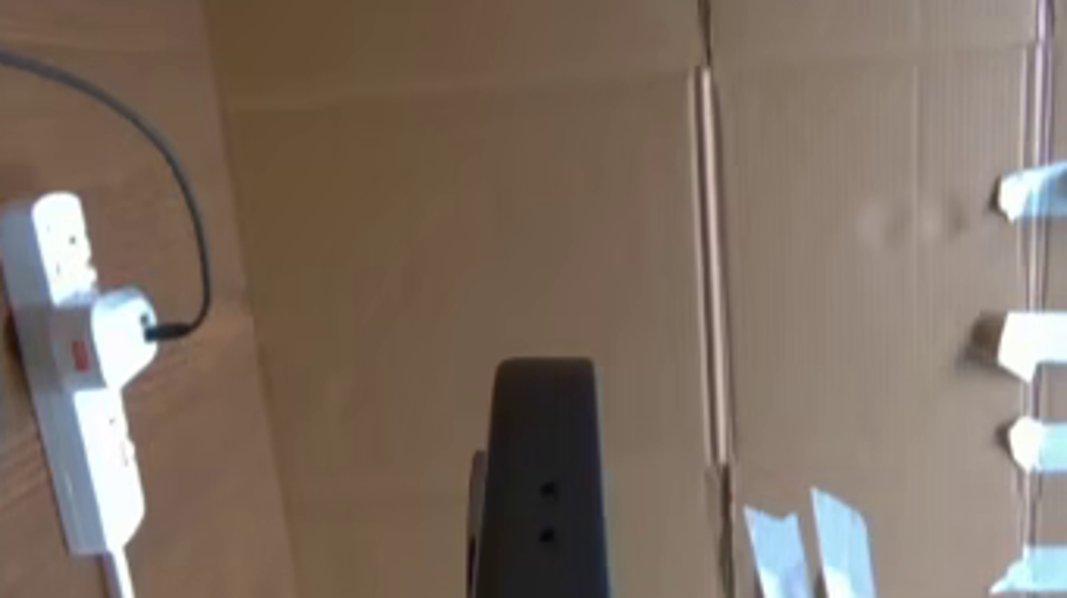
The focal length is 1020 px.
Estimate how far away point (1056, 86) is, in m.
0.905
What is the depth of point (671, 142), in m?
0.922
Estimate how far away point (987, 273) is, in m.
0.949
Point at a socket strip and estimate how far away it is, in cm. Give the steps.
Position in the image: (35, 223)
Endpoints: (33, 201), (109, 553)
Span in the image = sqrt((109 - 33)^2 + (553 - 201)^2) = 360 px
Actual span ≈ 20.4 cm
Distance = focal length * actual span / span in the image = 1020 * 20.4 / 360 = 57.8 cm
